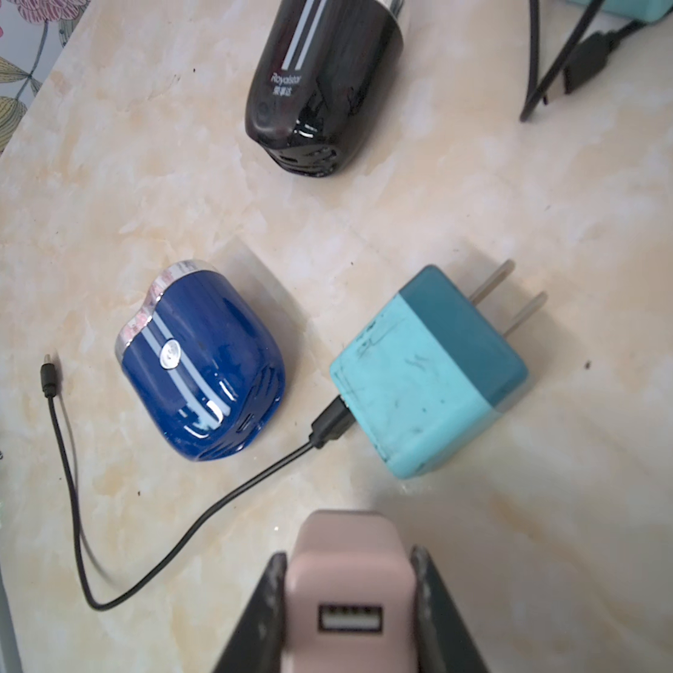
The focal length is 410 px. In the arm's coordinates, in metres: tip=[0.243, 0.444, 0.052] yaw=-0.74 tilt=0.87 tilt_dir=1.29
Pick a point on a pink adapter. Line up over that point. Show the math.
Pink adapter: at (345, 605)
Spot straight below the gripper: (346, 581)
Gap right in the image ≈ 0.009 m
Gap up in the image ≈ 0.000 m
Image right, in the arm's axes = (cos(yaw), sin(yaw)) = (cos(-0.74), sin(-0.74)) = (0.738, -0.674)
Image up, in the arm's axes = (-sin(yaw), cos(yaw)) = (0.674, 0.738)
Move = gap right · image right + gap up · image up = 0.009 · (0.738, -0.674) + 0.000 · (0.674, 0.738) = (0.007, -0.006) m
Goal = tip + move = (0.243, 0.444) + (0.007, -0.006) = (0.250, 0.438) m
Distance to move = √(0.007² + (-0.006)²) = 0.009 m
Lined up before moving (within 0.02 m)? 0.009 < 0.02, so yes
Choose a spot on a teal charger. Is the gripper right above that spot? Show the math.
Teal charger: at (431, 371)
Spot straight below the gripper: (346, 581)
Gap right in the image ≈ 0.019 m
Gap up in the image ≈ 0.047 m
Image right, in the arm's axes = (cos(yaw), sin(yaw)) = (cos(-0.74), sin(-0.74)) = (0.738, -0.674)
Image up, in the arm's axes = (-sin(yaw), cos(yaw)) = (0.674, 0.738)
Move = gap right · image right + gap up · image up = 0.019 · (0.738, -0.674) + 0.047 · (0.674, 0.738) = (0.046, 0.022) m
Goal = tip + move = (0.243, 0.444) + (0.046, 0.022) = (0.289, 0.466) m
Distance to move = √(0.046² + 0.022²) = 0.051 m
Lined up (within 0.02 m)? 0.051 ≥ 0.02, so no
